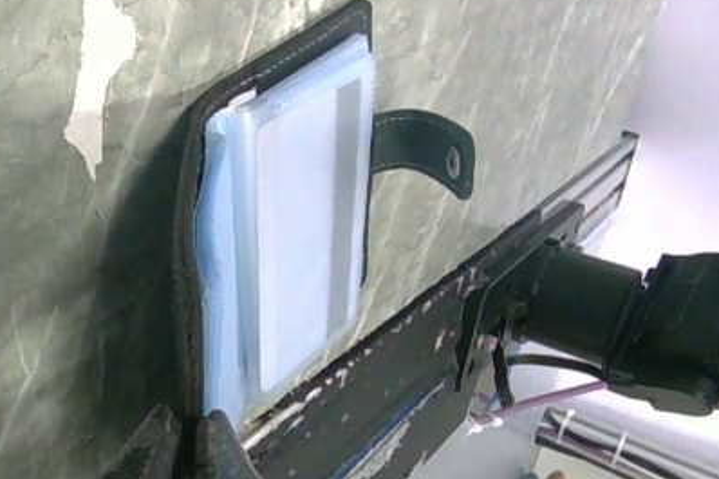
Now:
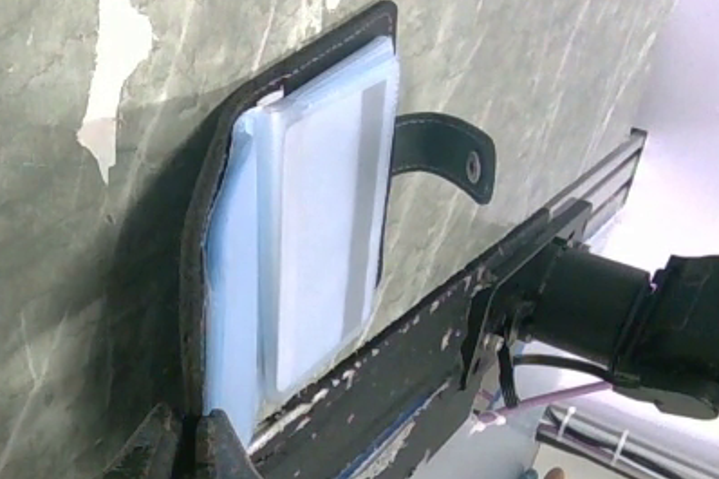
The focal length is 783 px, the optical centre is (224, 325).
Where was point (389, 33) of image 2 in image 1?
[363, 31]
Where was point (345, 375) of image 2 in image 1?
[339, 374]
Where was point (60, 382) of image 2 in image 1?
[51, 376]
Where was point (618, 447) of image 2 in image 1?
[617, 449]
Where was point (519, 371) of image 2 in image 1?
[514, 372]
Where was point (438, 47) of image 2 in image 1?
[422, 49]
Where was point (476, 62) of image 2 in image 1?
[461, 63]
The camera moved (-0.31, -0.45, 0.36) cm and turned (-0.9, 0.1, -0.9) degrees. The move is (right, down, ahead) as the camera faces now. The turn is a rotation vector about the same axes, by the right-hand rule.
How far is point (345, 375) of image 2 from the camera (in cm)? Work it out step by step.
In image 1: (339, 374)
Lens distortion: small
Corrected for the turn = (339, 374) rotated by (0.9, -0.1, 0.9) degrees = (337, 363)
Shift in y = 363 - 375 = -12 px
Pixels from centre = 363 - 325 = 38 px
Depth = (focal length * move down - pixels from centre * move ahead) / shift = (783 * (-0.45) - 38 * 0.36) / (-12) = (-352.35 - 13.68) / (-12) = -366.03 / (-12) = 30.5 cm
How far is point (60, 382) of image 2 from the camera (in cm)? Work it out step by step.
In image 1: (51, 376)
Lens distortion: small
Corrected for the turn = (51, 376) rotated by (0.9, -0.1, 0.9) degrees = (49, 361)
Shift in y = 361 - 382 = -21 px
Pixels from centre = 361 - 325 = 36 px
Depth = (focal length * move down - pixels from centre * move ahead) / shift = (783 * (-0.45) - 36 * 0.36) / (-21) = (-352.35 - 12.96) / (-21) = -365.31 / (-21) = 17.4 cm
